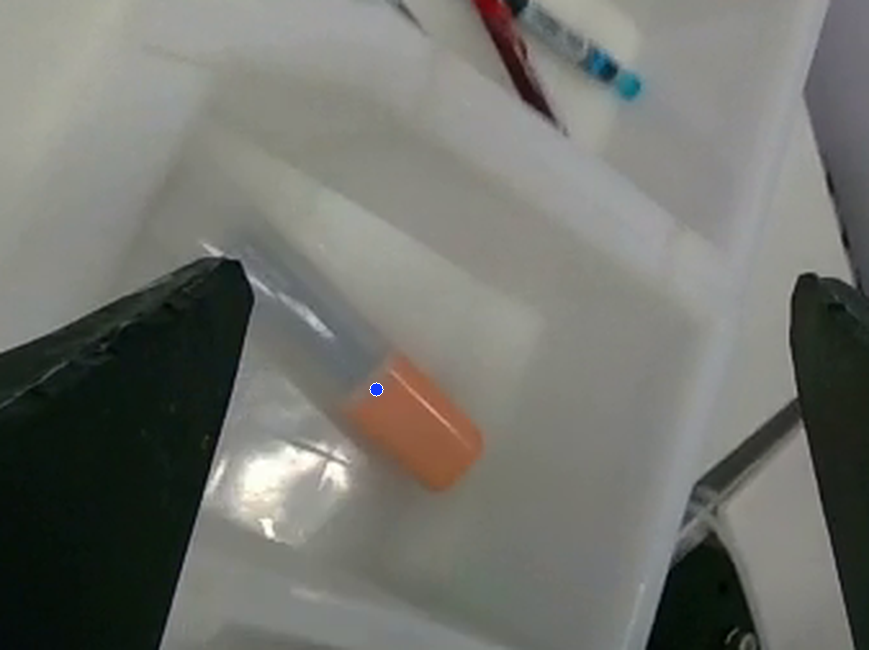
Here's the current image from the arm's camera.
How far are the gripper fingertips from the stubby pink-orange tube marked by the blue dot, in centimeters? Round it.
about 16 centimetres
